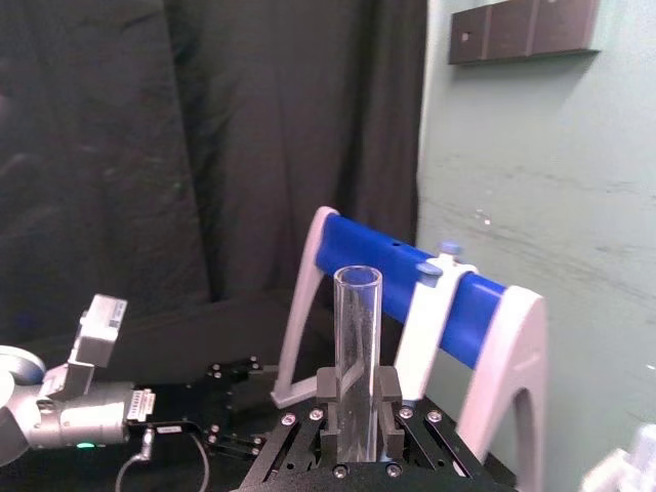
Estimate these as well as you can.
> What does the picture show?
A robot gripper holds a clear tube upright in front of a blue and white stand, with another robot arm off to the left.
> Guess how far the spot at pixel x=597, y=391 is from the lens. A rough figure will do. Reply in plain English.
From the viewpoint of this photo, the spot at pixel x=597, y=391 is 654 mm away.
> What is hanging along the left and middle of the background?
A dark curtain
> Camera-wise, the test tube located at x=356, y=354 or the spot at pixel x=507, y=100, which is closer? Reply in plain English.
Comparing the test tube located at x=356, y=354 with the spot at pixel x=507, y=100, the nearer to the camera is the test tube located at x=356, y=354.
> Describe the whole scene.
A black gripper in the foreground holds a clear, empty-looking tube, and behind it is a stand with light-coloured legs and a blue crossbar holding a white pipette-like tool. A silver and white robot arm with a black gripper reaches in from the left. Dark curtains cover the back, and a pale wall with a dark box-like fixture is on the right.
